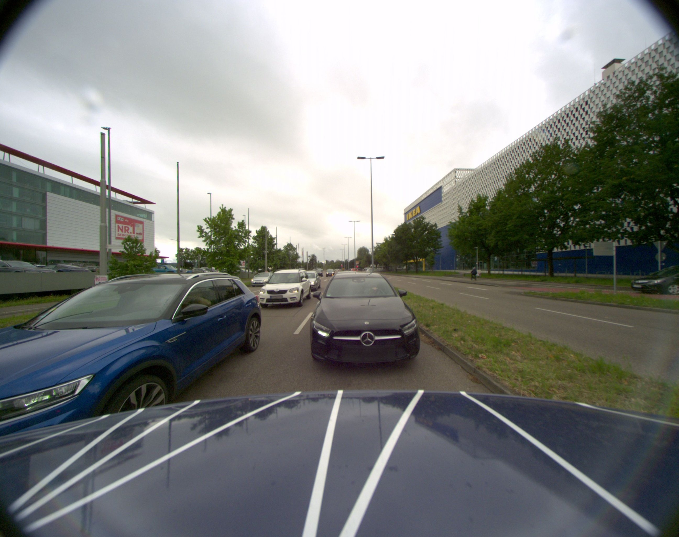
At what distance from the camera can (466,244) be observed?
40.0 metres

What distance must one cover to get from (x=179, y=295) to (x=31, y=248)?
289 feet

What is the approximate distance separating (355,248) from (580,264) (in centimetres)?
3819

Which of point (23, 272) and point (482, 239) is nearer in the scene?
point (23, 272)

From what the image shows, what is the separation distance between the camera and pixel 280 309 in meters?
10.4

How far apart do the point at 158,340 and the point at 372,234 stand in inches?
842

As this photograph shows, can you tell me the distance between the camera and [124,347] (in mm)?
2170

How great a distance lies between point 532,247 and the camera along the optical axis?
28.6 metres

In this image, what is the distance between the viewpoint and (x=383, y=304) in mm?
4618

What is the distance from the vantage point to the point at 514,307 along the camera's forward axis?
9936mm

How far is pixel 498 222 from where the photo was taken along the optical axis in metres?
31.4

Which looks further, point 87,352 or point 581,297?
point 581,297

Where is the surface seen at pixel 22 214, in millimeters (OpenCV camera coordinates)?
(-73764, -13042, 55198)

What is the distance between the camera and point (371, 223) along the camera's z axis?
2293cm

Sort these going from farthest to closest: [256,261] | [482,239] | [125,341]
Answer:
[256,261], [482,239], [125,341]

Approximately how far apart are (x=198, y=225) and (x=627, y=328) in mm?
36114

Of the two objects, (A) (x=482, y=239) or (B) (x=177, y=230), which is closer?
(B) (x=177, y=230)

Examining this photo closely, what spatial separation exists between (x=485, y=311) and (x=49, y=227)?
95.1 m

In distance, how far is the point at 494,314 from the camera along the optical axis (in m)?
8.33

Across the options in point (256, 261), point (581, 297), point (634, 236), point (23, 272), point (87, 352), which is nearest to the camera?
point (87, 352)

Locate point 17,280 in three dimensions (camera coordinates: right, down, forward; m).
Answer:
(-19.84, 0.57, 14.63)

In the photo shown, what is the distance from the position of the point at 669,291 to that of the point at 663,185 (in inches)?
353

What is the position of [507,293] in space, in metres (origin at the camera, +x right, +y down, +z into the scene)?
(11.56, 1.55, 16.53)
